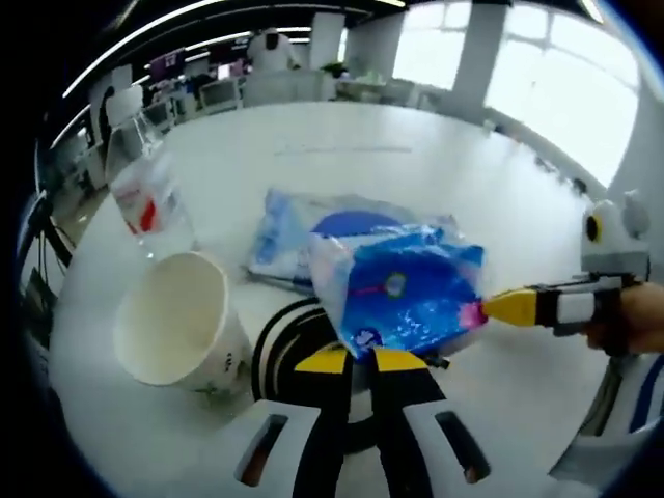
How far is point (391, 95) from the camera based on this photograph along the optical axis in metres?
2.386

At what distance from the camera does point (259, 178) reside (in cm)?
29.0

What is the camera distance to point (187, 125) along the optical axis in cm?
55.8

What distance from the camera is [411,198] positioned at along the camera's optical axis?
0.297 m

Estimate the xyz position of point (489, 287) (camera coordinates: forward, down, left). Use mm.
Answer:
(205, 35, -146)

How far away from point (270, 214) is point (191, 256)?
4.57 inches

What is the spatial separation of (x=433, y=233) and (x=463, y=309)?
65 mm

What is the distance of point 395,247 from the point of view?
13.8 cm

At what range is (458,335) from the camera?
0.144 metres

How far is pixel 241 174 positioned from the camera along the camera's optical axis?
29.6cm

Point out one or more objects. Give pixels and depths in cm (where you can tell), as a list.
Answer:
- white table (436,176): 36.1 cm
- blue tissue pack (403,291): 14.1 cm
- flat blue-and-white pack (311,233)
- black coiled cable (280,337)
- clear plastic bottle (145,192)
- white paper cup (182,324)

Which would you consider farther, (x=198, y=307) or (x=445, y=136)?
(x=445, y=136)

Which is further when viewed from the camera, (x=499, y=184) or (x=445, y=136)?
(x=445, y=136)

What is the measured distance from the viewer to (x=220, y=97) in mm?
1547

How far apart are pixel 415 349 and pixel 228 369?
11.0 centimetres

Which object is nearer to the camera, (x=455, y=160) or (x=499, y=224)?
(x=499, y=224)

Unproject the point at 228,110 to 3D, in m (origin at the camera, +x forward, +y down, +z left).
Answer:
(1.714, -1.565, 1.356)

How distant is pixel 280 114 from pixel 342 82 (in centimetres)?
291.6
